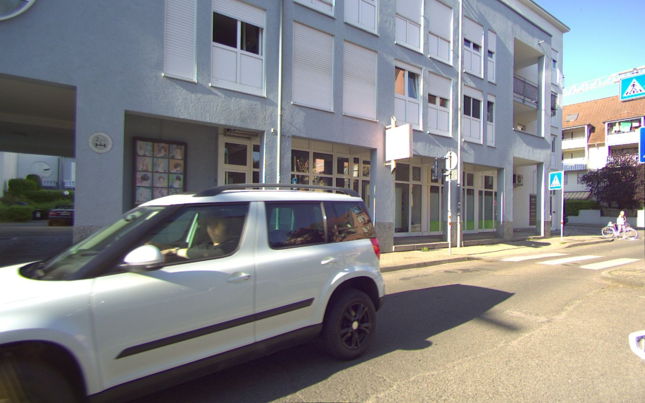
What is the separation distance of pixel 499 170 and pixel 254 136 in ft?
38.9

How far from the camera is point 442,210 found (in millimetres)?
13421

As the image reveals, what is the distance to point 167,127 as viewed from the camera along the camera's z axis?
896 cm

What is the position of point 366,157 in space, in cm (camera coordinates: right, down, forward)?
(159, -173, 1279)

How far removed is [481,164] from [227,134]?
11080mm

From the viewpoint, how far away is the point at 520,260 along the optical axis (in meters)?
10.3

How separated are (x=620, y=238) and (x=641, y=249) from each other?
627 cm

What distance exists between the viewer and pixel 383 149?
36.5 ft

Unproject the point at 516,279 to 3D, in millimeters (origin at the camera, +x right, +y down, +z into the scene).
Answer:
(4179, 1600, 7235)

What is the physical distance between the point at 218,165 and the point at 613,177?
1650 inches

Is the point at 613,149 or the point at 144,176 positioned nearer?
the point at 144,176

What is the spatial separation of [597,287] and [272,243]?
6.67 meters

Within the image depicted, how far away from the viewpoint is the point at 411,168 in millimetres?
15020

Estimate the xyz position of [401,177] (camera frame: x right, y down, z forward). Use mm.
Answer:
(3614, -1212, 15537)

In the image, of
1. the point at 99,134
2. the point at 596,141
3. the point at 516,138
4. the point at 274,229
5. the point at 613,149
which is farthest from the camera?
the point at 596,141

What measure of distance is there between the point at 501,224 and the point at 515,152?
11.7 ft

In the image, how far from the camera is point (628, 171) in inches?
1314

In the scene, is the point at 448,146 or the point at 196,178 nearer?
the point at 196,178

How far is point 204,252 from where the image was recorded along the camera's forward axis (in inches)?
95.1

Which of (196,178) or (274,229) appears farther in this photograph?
(196,178)

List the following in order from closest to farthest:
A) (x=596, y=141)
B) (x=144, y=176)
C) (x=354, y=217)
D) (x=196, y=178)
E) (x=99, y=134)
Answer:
(x=354, y=217)
(x=99, y=134)
(x=144, y=176)
(x=196, y=178)
(x=596, y=141)

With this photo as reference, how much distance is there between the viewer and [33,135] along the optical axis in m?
12.0

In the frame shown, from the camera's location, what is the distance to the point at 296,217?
3120 mm
